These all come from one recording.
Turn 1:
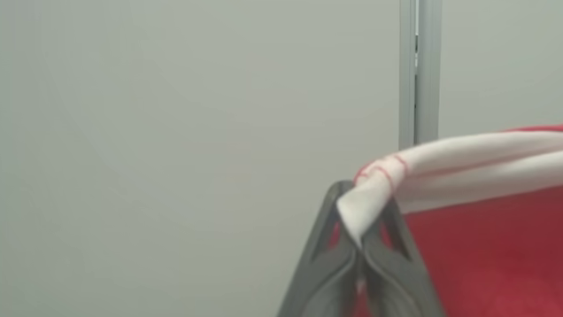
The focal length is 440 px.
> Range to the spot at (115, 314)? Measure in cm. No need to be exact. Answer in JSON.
{"value_cm": 64}
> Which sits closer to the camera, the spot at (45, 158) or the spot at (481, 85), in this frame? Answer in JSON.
{"value": "spot at (45, 158)"}
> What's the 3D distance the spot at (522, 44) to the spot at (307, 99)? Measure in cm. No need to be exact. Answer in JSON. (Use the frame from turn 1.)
{"value_cm": 39}
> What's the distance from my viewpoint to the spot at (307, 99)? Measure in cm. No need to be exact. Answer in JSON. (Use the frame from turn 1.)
{"value_cm": 65}
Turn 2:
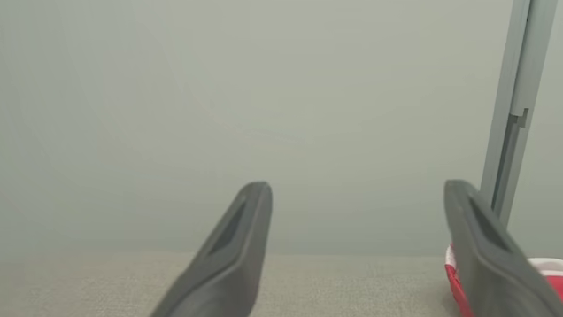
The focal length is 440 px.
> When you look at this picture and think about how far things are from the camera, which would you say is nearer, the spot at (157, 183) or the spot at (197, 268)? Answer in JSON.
{"value": "spot at (197, 268)"}
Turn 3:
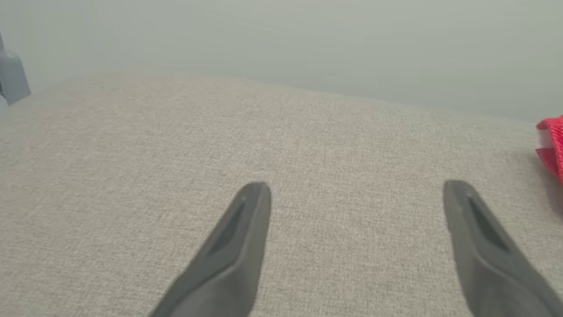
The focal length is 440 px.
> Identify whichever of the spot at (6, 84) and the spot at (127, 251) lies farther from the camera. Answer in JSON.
{"value": "spot at (6, 84)"}
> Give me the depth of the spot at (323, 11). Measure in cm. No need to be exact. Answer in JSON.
{"value_cm": 63}
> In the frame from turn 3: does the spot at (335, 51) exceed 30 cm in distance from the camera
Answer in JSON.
{"value": true}
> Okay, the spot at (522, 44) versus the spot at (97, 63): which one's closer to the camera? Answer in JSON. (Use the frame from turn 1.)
{"value": "spot at (97, 63)"}
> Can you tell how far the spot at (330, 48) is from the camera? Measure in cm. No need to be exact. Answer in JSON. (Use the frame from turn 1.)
{"value_cm": 64}
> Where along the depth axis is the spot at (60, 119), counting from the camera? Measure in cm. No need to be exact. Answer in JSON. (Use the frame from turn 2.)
{"value_cm": 69}
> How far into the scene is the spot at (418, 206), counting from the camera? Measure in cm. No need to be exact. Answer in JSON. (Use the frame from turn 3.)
{"value_cm": 27}
